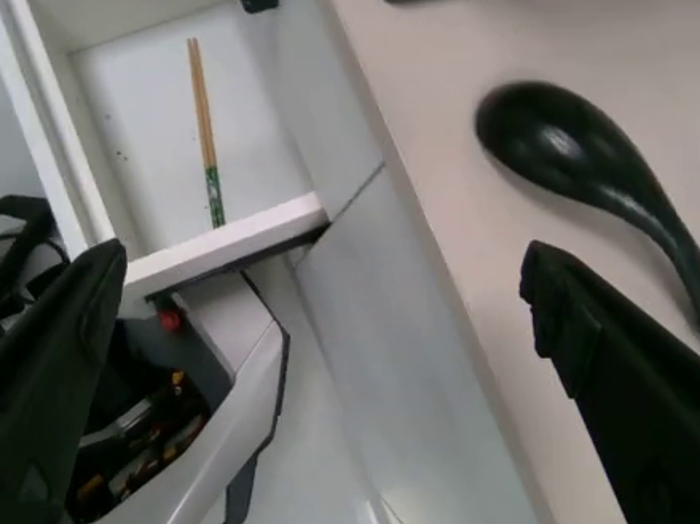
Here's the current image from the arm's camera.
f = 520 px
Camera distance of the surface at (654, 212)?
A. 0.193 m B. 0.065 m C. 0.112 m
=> A. 0.193 m
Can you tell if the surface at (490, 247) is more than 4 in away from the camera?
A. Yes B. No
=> A. Yes
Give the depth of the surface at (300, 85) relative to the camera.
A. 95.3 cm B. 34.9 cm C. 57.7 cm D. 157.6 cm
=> B. 34.9 cm
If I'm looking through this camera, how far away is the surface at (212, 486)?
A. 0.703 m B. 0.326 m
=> A. 0.703 m
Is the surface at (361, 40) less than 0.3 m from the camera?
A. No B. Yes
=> B. Yes
